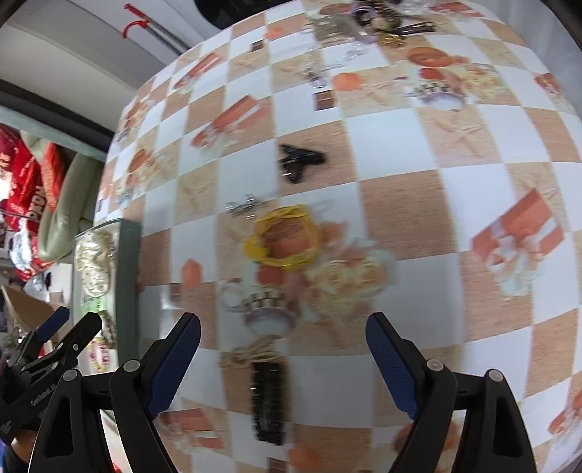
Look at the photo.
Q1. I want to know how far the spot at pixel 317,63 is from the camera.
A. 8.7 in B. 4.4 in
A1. A

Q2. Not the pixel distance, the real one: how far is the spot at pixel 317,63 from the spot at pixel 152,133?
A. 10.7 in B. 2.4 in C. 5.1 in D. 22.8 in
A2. A

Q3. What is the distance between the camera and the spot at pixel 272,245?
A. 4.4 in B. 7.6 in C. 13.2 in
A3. B

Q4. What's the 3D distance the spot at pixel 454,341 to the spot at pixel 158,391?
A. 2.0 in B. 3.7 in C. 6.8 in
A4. C

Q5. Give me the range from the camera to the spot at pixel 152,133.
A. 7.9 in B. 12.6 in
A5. B

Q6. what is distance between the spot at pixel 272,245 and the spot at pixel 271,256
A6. 0.3 in

